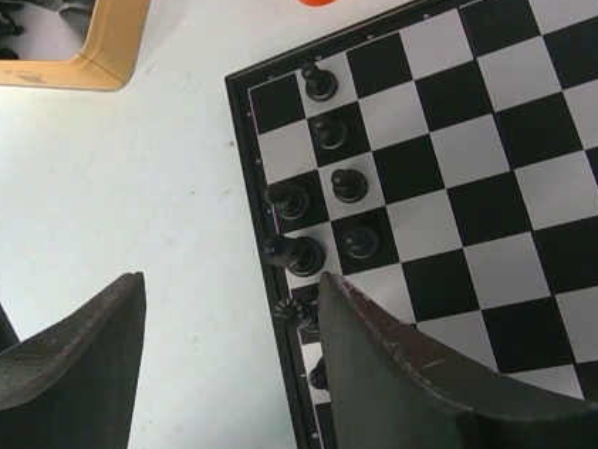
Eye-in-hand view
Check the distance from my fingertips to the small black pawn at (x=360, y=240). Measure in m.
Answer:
roughly 0.185 meters
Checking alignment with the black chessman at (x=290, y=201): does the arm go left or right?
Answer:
It's right for the black chessman at (x=290, y=201).
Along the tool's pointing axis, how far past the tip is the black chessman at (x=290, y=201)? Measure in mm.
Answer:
Looks like 142 millimeters.
